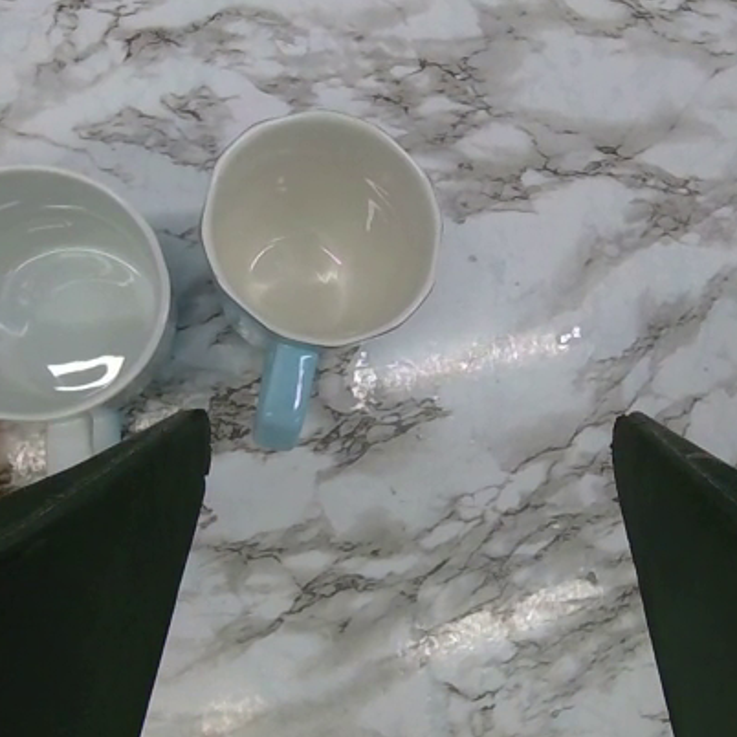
Q: If the white mug at (21, 294)'s image x-coordinate (increasing rightward) were mistakenly reported using the blue-handled mug at (323, 230)'s, would the value be too large or too small?
A: too large
Q: Which direction, left or right in the image, do you nudge the blue-handled mug at (323, 230) to move it nearer the white mug at (21, 294)?
A: left
